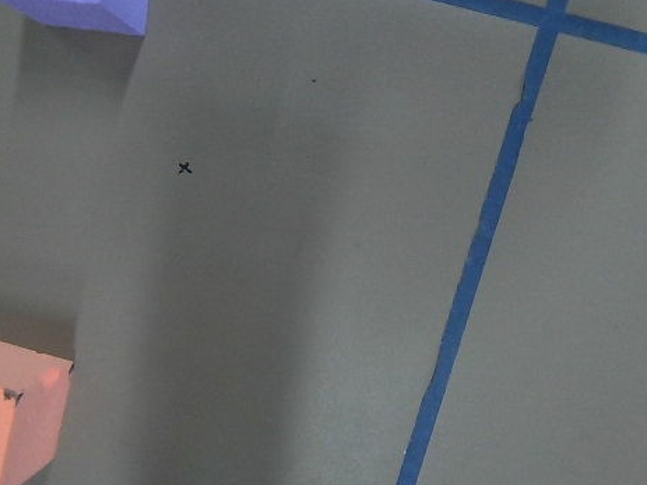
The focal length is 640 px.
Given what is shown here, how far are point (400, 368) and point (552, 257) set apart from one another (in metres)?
0.10

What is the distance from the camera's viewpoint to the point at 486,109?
0.34 meters

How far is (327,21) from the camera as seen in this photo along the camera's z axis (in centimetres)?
34.4

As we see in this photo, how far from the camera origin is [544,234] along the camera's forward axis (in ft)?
1.14

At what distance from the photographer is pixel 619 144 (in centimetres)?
34.2

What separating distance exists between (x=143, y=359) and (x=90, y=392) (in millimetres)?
37

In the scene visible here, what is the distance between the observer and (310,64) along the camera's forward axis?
13.64 inches

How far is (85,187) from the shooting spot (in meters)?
0.36

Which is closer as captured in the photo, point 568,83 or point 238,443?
point 568,83

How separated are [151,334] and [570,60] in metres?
0.27

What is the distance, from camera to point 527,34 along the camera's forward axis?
340mm

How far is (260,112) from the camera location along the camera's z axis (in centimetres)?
35.0

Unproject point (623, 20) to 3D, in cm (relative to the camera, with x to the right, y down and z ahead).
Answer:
(15.4, -11.4, 33.7)

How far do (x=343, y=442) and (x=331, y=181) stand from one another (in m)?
0.15

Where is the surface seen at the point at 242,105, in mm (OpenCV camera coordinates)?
(-44, -75, 350)

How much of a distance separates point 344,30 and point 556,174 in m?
0.14

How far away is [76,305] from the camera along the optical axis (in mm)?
363

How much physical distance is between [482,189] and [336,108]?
0.293 feet

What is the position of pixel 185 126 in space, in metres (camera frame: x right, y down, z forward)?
(-0.076, -0.064, 0.352)
